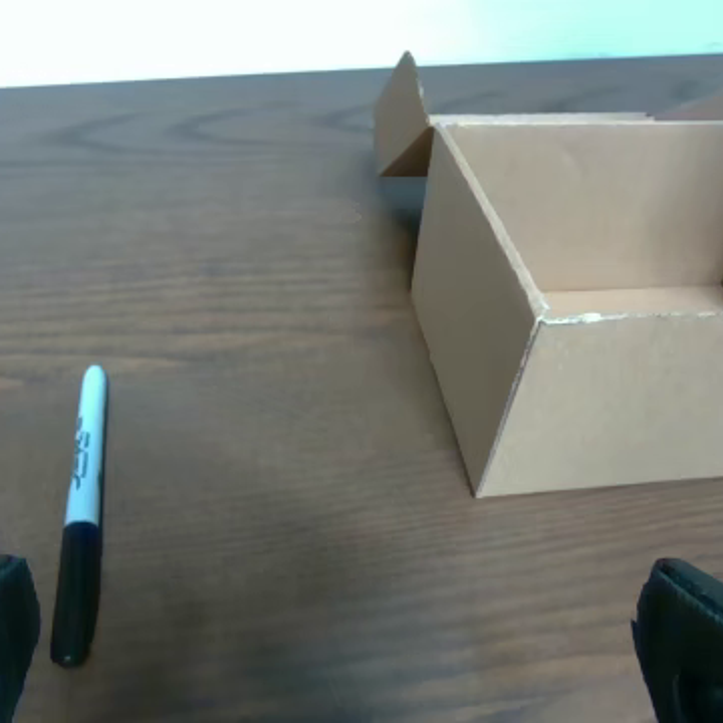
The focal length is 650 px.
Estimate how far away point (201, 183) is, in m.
0.442
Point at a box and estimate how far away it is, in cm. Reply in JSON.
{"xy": [691, 282], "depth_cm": 38.3}
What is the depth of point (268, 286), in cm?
36.4
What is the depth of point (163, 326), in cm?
33.7
